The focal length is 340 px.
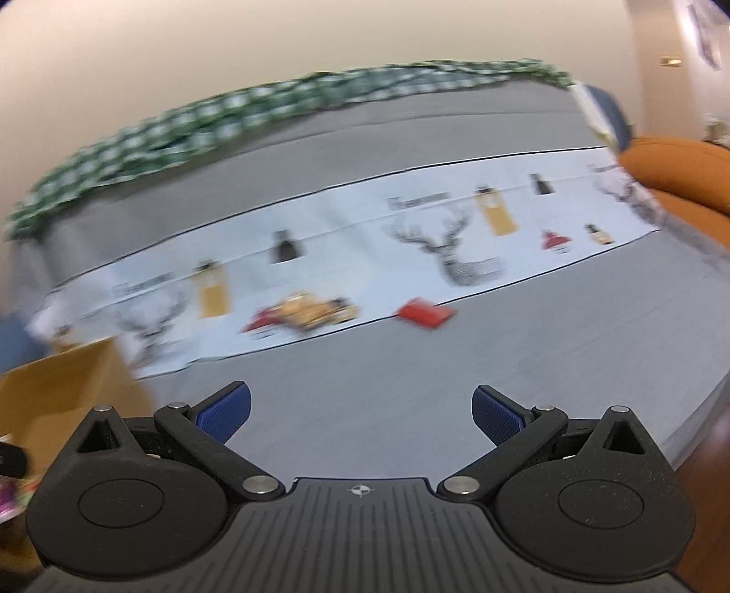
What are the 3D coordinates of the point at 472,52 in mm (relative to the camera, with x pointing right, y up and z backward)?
(317, 722, -745)

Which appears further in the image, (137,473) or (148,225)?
(148,225)

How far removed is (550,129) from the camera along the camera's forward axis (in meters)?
0.739

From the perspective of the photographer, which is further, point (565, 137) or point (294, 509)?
point (565, 137)

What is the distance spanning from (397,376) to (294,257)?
33.4cm

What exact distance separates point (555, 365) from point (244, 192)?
62.4 cm

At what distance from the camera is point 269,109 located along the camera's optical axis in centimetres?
61.1

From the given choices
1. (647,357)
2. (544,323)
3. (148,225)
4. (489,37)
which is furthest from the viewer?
(489,37)

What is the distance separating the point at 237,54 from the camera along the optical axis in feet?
2.097

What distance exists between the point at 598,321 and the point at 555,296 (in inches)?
3.81

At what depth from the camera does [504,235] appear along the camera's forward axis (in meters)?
0.658

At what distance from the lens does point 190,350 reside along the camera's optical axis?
0.545 metres

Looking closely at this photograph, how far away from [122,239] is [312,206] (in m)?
0.421

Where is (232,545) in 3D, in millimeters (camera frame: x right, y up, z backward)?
(-20, -36, -40)

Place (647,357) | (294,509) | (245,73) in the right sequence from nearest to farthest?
(294,509), (647,357), (245,73)

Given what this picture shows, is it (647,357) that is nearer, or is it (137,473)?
(137,473)

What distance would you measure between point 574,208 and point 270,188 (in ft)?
2.268

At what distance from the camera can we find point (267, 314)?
596mm

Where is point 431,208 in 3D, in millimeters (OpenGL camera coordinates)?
(144, 199, -677)

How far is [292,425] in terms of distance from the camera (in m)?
0.380

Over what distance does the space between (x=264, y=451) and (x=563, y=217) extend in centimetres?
75.3

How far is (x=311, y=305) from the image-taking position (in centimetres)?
54.5

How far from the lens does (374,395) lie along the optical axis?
405 mm
